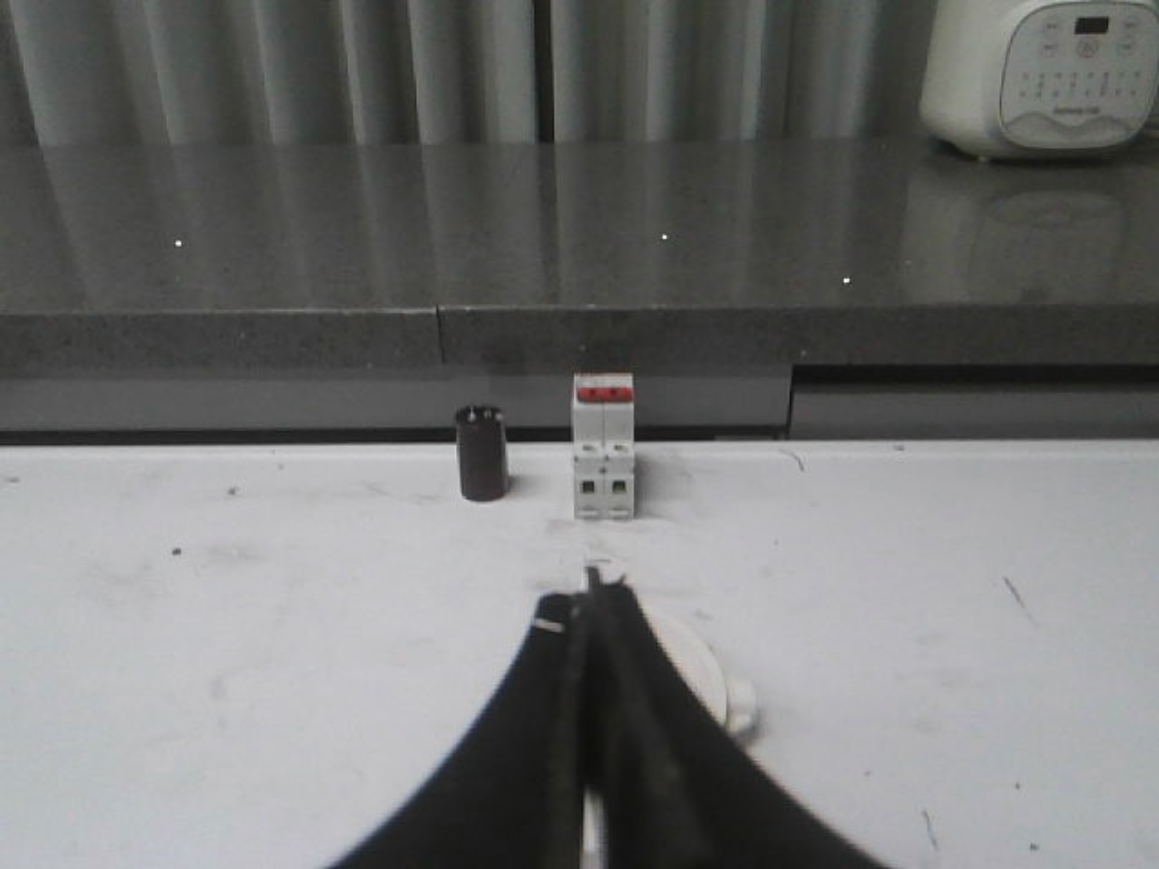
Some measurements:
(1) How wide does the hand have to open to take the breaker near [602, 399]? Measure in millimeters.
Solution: Just about 34 millimeters.
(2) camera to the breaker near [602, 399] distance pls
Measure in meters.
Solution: The camera is 0.498 meters from the breaker near [602, 399].
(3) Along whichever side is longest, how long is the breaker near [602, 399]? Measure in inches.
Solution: Estimated 3.2 inches.
